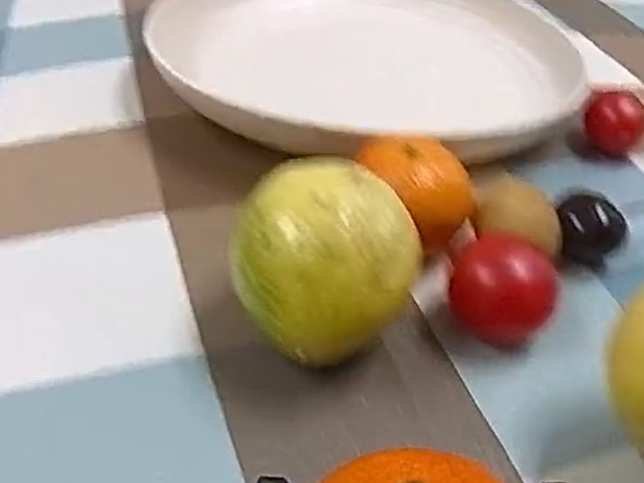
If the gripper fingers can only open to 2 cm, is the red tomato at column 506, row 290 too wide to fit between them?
Yes
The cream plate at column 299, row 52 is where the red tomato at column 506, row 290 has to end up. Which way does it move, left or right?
left
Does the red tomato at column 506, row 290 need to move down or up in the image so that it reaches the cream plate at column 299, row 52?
up
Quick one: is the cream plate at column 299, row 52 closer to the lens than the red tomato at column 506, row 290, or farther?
farther
